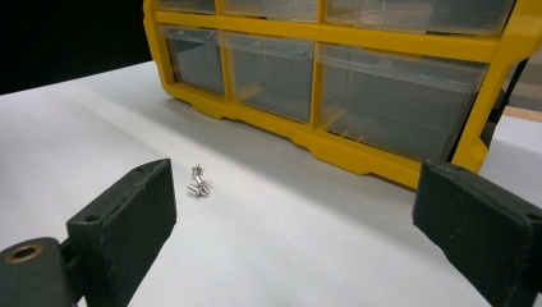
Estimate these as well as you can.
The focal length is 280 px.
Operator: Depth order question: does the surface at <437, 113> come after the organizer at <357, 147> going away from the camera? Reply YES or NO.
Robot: NO.
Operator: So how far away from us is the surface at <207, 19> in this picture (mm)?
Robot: Approximately 296 millimetres.
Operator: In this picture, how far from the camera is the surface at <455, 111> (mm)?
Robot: I'd say 189 millimetres.
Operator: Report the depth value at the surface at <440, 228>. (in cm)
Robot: The depth is 8.6 centimetres.
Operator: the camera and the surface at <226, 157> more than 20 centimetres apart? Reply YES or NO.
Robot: YES.
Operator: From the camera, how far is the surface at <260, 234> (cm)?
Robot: 19.6 centimetres or so.
